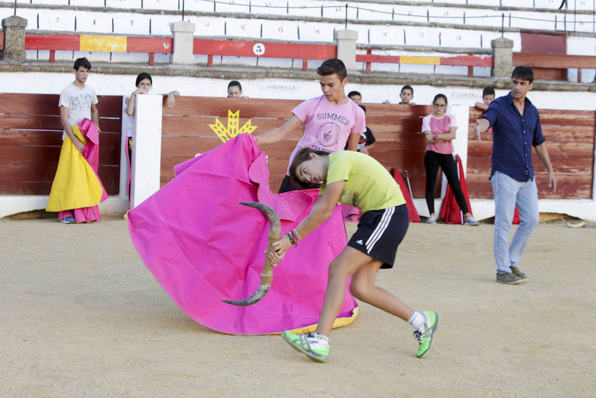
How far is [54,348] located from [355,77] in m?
12.6

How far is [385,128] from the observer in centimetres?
1011

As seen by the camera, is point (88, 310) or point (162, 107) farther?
point (162, 107)

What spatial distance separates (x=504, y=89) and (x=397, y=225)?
13426 millimetres

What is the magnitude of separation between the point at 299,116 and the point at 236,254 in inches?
43.0

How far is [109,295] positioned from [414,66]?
13.2 meters

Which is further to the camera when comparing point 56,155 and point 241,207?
point 56,155

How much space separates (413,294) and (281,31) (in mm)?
12908

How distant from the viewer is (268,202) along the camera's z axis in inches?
173

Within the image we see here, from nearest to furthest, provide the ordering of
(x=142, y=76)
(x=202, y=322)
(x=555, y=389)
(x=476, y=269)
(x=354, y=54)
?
(x=555, y=389), (x=202, y=322), (x=476, y=269), (x=142, y=76), (x=354, y=54)

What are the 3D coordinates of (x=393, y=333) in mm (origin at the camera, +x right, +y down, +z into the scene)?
(473, 663, 4280)

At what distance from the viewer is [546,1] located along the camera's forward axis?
791 inches

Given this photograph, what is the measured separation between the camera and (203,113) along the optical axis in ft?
30.8

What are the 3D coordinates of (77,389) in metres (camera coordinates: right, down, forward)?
(-0.77, 0.67, 3.04)

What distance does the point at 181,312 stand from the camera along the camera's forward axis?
459 centimetres

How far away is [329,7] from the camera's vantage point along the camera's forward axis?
18384 mm

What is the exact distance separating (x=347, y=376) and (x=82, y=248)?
13.1 ft

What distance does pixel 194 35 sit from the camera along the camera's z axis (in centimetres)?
1696

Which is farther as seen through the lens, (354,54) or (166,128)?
(354,54)

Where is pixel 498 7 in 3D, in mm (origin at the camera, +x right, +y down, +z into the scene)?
(4525, -4321, 19575)

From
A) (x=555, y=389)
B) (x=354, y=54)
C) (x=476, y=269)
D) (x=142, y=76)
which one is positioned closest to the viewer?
(x=555, y=389)

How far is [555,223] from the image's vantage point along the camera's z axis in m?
10.1

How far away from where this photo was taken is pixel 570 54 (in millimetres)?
18047
